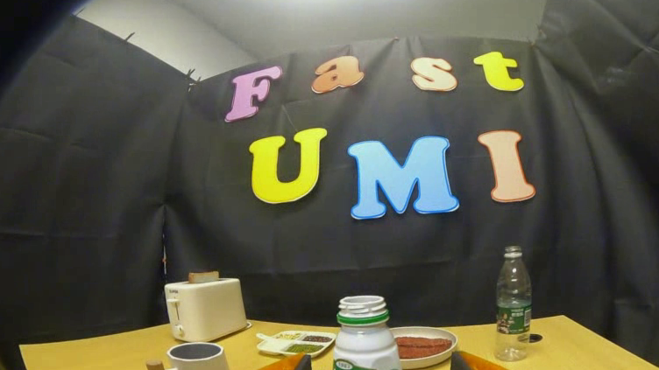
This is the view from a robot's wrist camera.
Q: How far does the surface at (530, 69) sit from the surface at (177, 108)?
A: 190.6 cm
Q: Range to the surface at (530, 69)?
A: 100.6 cm
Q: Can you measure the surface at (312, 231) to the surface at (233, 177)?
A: 50.4 cm
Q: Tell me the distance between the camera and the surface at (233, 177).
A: 127.1 cm
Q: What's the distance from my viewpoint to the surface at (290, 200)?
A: 112.3 cm
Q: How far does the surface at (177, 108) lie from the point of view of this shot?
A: 155.9 cm
